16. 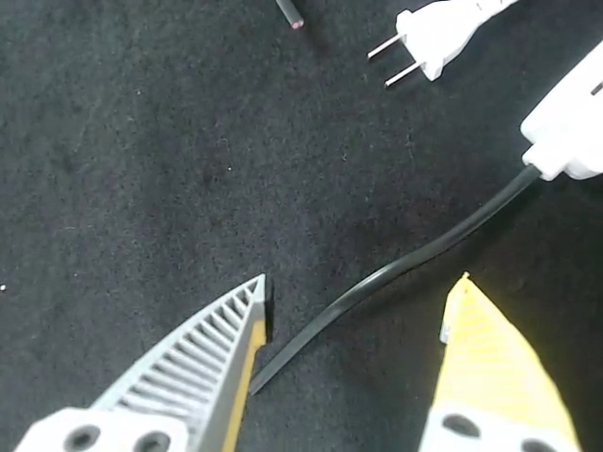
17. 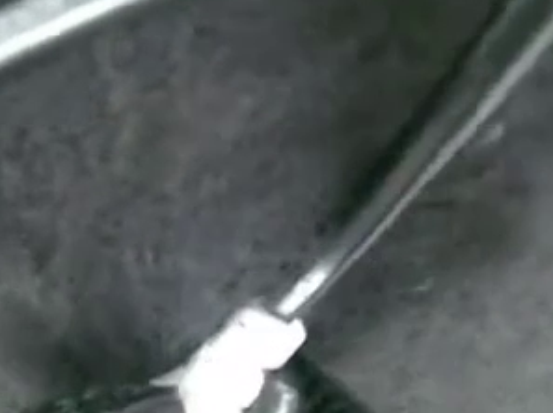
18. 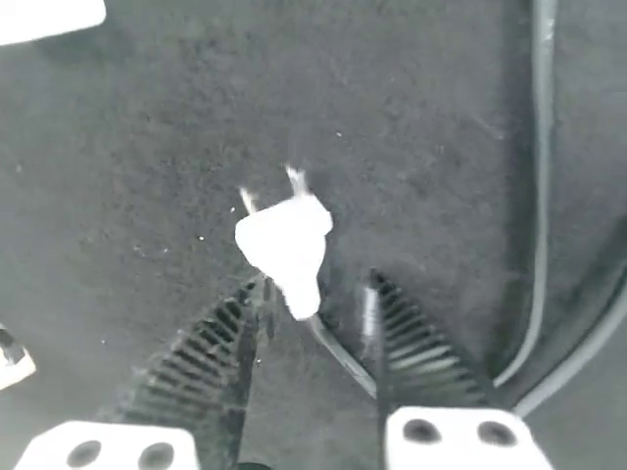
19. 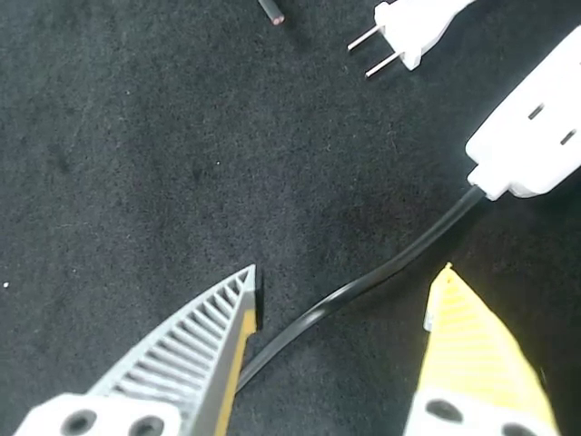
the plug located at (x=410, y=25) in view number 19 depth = 141 millimetres
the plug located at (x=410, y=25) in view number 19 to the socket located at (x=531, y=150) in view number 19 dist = 58 millimetres
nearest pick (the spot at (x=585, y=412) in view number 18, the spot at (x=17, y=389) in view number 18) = The spot at (x=585, y=412) in view number 18
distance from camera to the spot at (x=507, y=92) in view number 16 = 145 millimetres
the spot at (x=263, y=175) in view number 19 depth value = 156 millimetres
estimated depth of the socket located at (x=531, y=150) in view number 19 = 127 millimetres
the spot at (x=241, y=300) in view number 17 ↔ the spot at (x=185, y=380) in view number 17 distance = 16 millimetres
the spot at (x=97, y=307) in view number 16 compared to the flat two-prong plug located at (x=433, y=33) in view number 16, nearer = The flat two-prong plug located at (x=433, y=33) in view number 16
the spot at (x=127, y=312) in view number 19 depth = 164 millimetres
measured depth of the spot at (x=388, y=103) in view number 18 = 107 millimetres
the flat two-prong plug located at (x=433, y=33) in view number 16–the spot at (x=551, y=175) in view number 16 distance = 60 millimetres
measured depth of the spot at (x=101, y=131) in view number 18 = 132 millimetres
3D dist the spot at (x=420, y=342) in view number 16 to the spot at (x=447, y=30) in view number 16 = 104 millimetres
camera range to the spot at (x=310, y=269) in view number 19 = 150 millimetres
